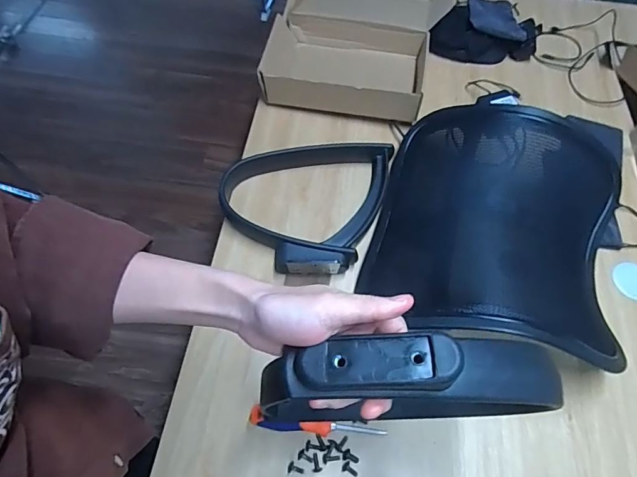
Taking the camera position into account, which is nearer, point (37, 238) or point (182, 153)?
point (37, 238)

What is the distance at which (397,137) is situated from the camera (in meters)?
0.851

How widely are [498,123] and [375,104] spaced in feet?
0.764

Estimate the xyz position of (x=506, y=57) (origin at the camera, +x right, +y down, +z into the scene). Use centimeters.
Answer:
(43.6, -41.8, 96.6)

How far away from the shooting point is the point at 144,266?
345 mm

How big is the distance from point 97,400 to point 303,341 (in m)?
0.408

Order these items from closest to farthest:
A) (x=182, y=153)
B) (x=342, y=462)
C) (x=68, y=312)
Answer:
(x=68, y=312), (x=342, y=462), (x=182, y=153)

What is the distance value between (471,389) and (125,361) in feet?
4.380

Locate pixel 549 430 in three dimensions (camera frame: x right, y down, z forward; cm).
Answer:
(32.6, 27.1, 58.8)

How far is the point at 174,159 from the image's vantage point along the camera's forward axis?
1826mm

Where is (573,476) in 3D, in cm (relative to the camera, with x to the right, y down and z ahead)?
(34.8, 32.4, 56.7)

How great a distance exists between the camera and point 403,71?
38.16 inches

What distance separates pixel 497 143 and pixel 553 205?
14.2cm

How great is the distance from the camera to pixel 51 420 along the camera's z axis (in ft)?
1.380

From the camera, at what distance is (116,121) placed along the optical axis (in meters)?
1.936

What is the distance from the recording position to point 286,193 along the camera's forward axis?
30.58 inches

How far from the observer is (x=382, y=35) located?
0.946 metres

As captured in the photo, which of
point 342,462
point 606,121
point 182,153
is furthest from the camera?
point 182,153

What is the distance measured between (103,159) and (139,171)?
0.175 metres

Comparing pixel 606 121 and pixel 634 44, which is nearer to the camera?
pixel 606 121

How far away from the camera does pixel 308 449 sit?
569mm

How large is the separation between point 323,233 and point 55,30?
2.410 m
